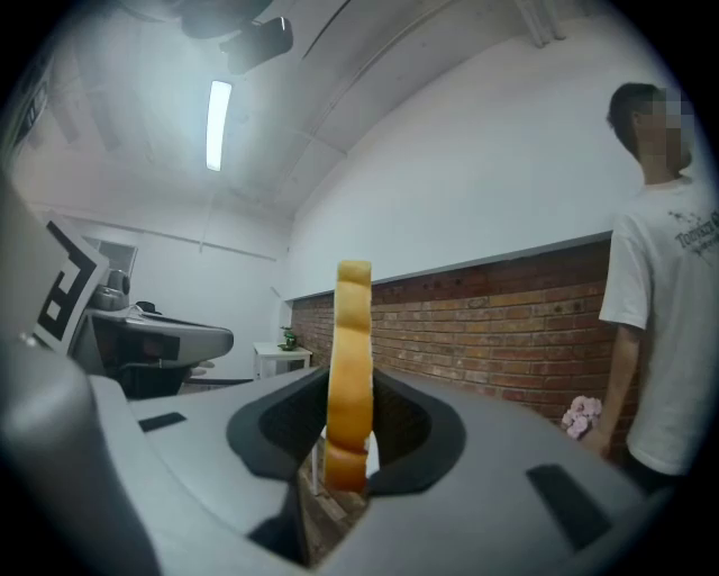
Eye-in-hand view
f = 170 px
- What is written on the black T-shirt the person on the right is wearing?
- The T-shirt is white, with dark lettering.
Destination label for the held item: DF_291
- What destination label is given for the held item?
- DF_291
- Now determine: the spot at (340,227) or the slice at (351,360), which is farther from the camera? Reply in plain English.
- The spot at (340,227) is the more distant one.
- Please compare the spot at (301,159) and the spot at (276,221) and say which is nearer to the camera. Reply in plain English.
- Looks like the spot at (301,159).
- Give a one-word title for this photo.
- Gripper
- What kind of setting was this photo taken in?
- An indoor room
